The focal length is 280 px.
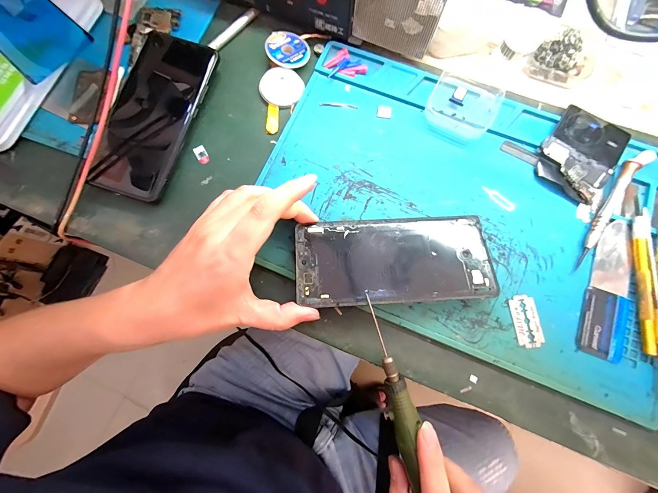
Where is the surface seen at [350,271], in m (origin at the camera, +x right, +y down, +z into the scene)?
(0.018, 0.021, 0.228)

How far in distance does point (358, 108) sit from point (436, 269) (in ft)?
0.582

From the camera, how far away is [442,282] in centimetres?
22.5

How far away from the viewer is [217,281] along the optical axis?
187 millimetres

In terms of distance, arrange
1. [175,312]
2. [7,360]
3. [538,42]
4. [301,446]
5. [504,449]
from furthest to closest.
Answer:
[504,449] > [301,446] > [538,42] > [7,360] > [175,312]

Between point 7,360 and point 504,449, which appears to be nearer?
point 7,360

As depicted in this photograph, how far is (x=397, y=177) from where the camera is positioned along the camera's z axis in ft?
0.869

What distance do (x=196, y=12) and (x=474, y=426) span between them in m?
0.732

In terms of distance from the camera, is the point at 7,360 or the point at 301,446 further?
the point at 301,446

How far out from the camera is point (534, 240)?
0.249 m

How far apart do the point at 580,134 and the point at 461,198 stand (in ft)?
0.442

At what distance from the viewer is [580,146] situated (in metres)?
0.264

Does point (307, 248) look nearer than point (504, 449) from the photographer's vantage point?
Yes

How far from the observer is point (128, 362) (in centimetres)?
101.2

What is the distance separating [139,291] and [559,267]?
34.6 cm

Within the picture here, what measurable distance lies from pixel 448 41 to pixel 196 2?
0.279 m

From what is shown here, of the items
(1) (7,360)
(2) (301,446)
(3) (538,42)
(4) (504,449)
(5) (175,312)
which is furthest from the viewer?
(4) (504,449)

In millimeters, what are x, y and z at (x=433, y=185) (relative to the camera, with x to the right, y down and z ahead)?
(99, -57, 262)

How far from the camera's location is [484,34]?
30.0 centimetres

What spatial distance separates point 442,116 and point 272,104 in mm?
170

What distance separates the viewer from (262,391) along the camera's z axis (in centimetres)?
41.3

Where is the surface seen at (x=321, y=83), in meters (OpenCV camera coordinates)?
(-0.008, -0.169, 0.287)

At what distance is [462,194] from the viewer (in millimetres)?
260
